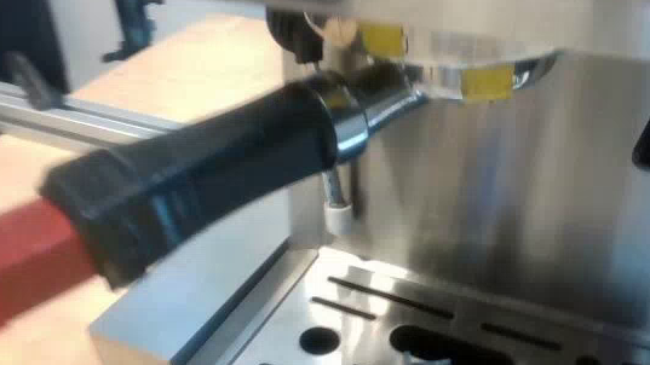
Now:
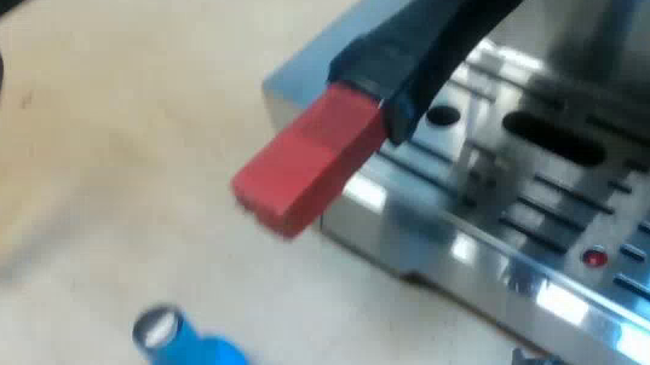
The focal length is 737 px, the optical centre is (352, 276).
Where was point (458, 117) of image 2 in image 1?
[336, 342]
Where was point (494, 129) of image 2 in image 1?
[379, 348]
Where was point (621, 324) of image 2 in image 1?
out of view
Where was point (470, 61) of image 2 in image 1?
[337, 277]
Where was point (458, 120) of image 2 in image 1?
[337, 344]
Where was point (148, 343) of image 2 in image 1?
out of view
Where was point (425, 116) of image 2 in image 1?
[297, 342]
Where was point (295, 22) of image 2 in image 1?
hidden
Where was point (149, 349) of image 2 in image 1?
out of view
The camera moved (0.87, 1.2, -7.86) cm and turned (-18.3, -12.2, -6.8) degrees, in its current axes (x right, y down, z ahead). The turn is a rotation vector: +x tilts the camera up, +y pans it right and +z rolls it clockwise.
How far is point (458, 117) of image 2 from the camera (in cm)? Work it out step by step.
Same point in image 1: (336, 342)
Lens distortion: small
Corrected for the turn = (336, 342) rotated by (18.3, 12.2, 6.8) degrees = (504, 109)
Disparity in x = 504 − 458 = 46 px
Pixels from centre = 504 − 352 = 152 px
Depth = (focal length × move right − pixels from centre × move ahead) ÷ disparity = (737 × 0.87 − 152 × (-7.86)) ÷ 46 = (641.19 − (-1194.72)) ÷ 46 = 1835.91 ÷ 46 = 39.9 cm
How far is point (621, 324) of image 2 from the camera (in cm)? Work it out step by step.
Same point in image 1: out of view, so can't triangulate
Depth ≈ 32.1 cm
